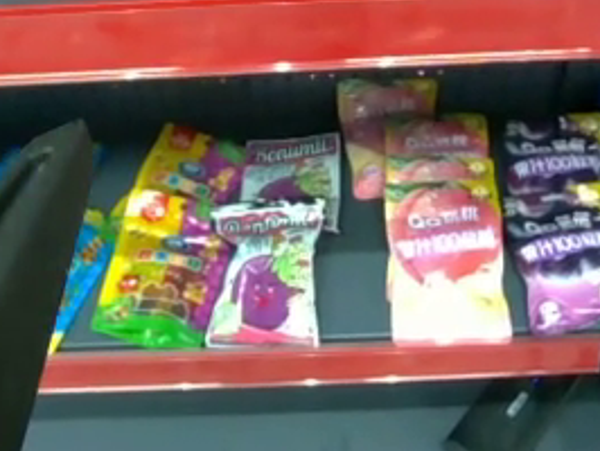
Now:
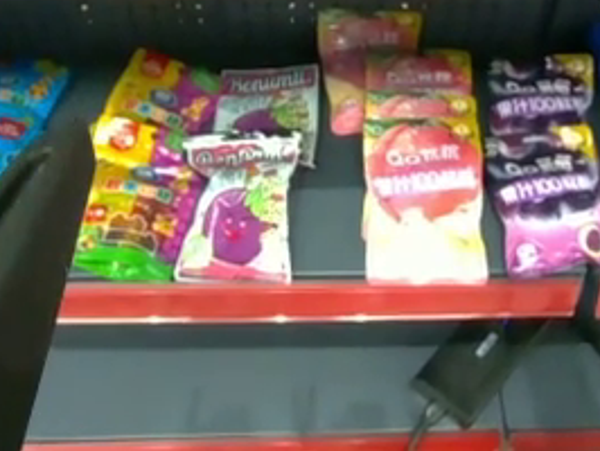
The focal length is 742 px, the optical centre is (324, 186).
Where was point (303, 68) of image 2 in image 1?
[324, 137]
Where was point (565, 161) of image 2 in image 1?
[583, 218]
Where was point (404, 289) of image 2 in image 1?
[431, 349]
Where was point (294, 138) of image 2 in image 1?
[318, 205]
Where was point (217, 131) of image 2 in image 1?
[244, 201]
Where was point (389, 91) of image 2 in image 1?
[408, 156]
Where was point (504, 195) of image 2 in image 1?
[524, 253]
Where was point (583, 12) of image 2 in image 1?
[592, 73]
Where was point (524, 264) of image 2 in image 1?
[547, 322]
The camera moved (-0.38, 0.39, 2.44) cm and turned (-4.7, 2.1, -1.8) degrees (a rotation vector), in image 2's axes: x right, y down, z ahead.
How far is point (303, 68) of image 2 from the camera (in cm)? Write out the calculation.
In image 1: (324, 137)
Lens distortion: small
Without the rotation = (324, 137) rotated by (4.7, -2.1, 1.8) degrees = (299, 75)
Shift in y = 75 - 68 = 7 px, too small to triangulate
Depth by eye ~ 78.7 cm
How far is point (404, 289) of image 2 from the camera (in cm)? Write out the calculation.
In image 1: (431, 349)
Lens distortion: small
Without the rotation = (431, 349) rotated by (4.7, -2.1, 1.8) degrees = (398, 288)
Shift in x = 398 - 404 = -6 px, too small to triangulate
Depth by eye ~ 67.5 cm
